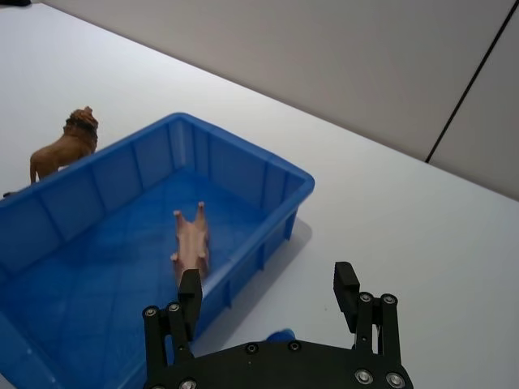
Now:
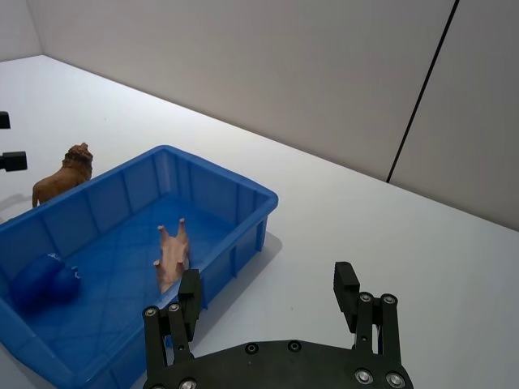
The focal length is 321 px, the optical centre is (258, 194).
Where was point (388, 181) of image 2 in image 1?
[427, 161]
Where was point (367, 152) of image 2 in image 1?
[409, 128]
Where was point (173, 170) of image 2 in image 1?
[191, 142]
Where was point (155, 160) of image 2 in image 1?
[169, 129]
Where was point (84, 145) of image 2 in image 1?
[88, 109]
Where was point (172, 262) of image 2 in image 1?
[191, 253]
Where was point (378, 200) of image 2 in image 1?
[419, 183]
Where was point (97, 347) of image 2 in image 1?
[106, 349]
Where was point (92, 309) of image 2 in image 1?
[99, 304]
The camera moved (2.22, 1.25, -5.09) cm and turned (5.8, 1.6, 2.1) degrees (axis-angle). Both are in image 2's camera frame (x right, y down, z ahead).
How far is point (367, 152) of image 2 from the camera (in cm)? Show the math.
In image 1: (409, 128)
Lens distortion: small
Corrected for the turn = (409, 128) rotated by (-5.8, -1.6, -2.1) degrees = (394, 157)
Parallax in x = 394 − 367 = 27 px
Pixels from centre = 394 − 258 = 136 px
Depth = (focal length × move right − pixels from centre × move ahead) ÷ parallax = (321 × 2.22 − 136 × (-5.09)) ÷ 27 = (712.62 − (-692.24)) ÷ 27 = 1404.86 ÷ 27 = 52.0 cm
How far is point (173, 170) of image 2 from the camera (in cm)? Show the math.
In image 1: (191, 142)
Lens distortion: small
Corrected for the turn = (191, 142) rotated by (-5.8, -1.6, -2.1) degrees = (181, 177)
Parallax in x = 181 − 173 = 8 px, too small to triangulate
Depth by eye ≈ 41.4 cm
